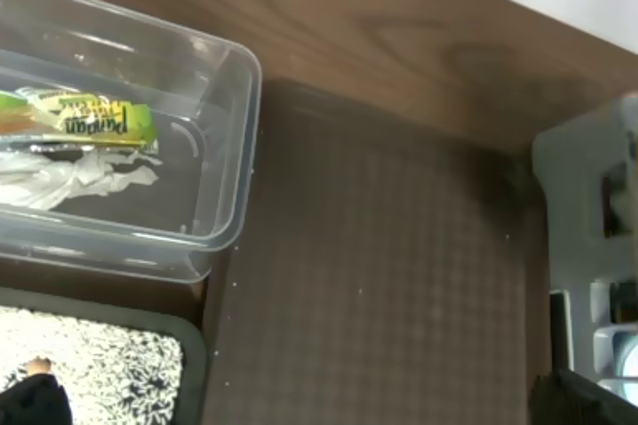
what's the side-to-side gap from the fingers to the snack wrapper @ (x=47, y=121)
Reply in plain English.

The lateral move that lines the hand up with the snack wrapper @ (x=47, y=121) is 16.6 cm left.

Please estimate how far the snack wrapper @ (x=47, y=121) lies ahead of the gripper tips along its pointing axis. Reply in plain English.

Depth-wise, along the approach, the snack wrapper @ (x=47, y=121) lies in front of the fingers by 27.4 cm.

